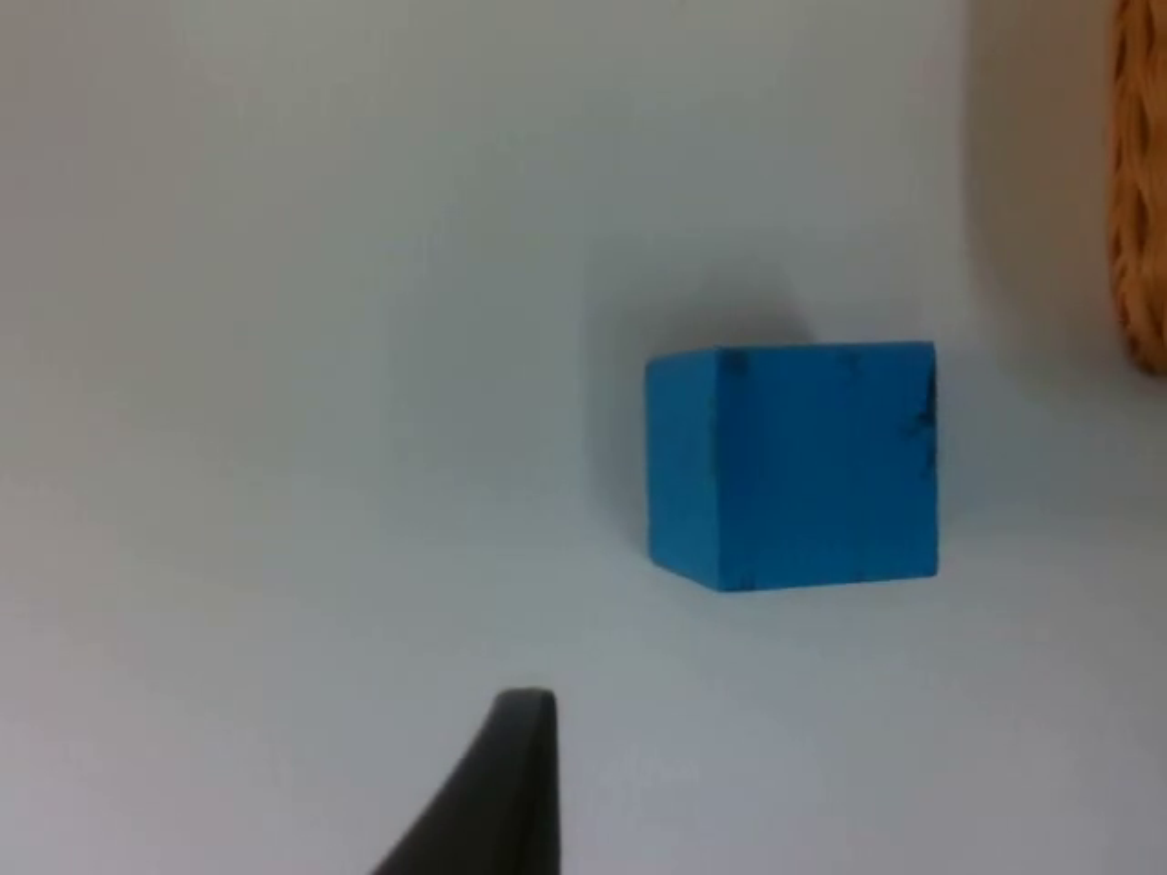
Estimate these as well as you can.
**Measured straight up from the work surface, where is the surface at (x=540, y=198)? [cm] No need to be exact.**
0 centimeters

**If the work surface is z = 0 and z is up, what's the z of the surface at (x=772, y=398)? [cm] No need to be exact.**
5 centimeters

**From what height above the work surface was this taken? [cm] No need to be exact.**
26 centimeters

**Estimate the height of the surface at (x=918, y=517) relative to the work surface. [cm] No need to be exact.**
5 centimeters

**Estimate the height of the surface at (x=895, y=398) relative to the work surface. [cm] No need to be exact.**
5 centimeters

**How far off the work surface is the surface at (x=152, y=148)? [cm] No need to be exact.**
0 centimeters

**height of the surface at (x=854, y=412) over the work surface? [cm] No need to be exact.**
5 centimeters

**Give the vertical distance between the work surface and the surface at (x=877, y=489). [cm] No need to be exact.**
5 centimeters

